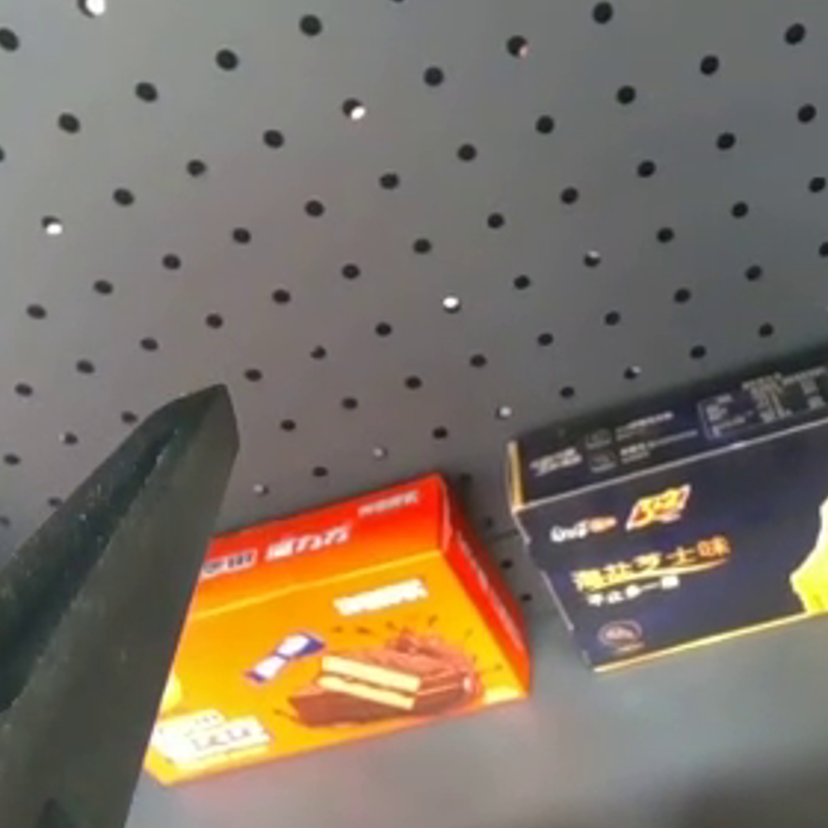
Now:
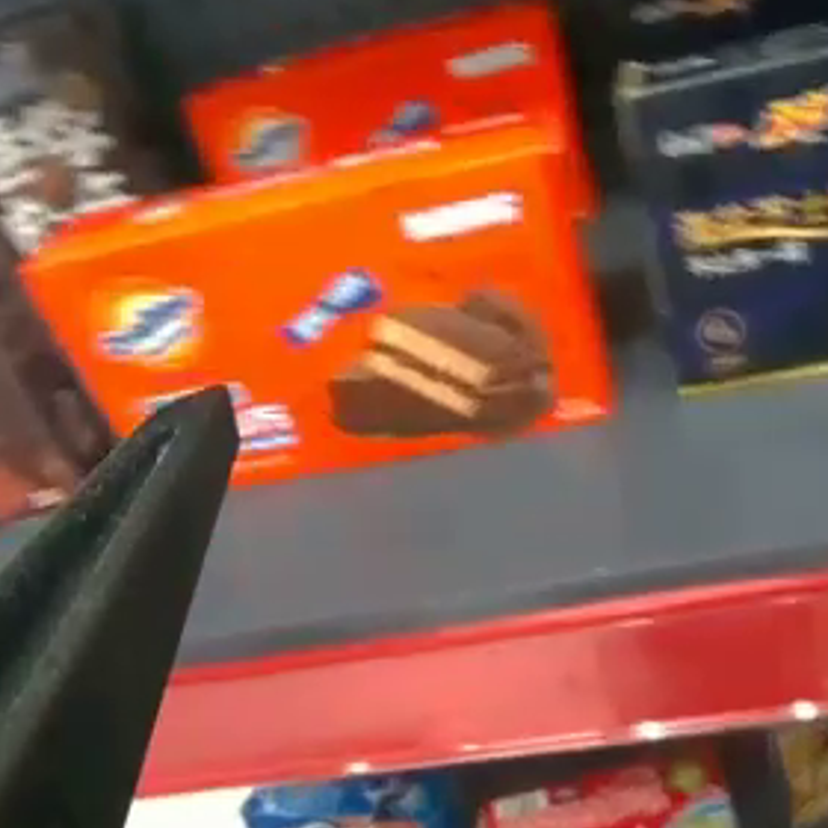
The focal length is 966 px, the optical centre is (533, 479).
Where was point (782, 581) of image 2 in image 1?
out of view
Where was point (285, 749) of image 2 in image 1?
out of view
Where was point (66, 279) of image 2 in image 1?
out of view
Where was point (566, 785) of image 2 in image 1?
out of view
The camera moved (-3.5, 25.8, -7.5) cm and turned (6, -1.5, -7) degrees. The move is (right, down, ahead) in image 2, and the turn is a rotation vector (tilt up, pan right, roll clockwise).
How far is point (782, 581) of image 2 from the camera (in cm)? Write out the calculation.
Same point in image 1: out of view, so can't triangulate
Depth ≈ 26.4 cm
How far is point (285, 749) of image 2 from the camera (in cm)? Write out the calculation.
Same point in image 1: out of view, so can't triangulate
Depth ≈ 29.7 cm
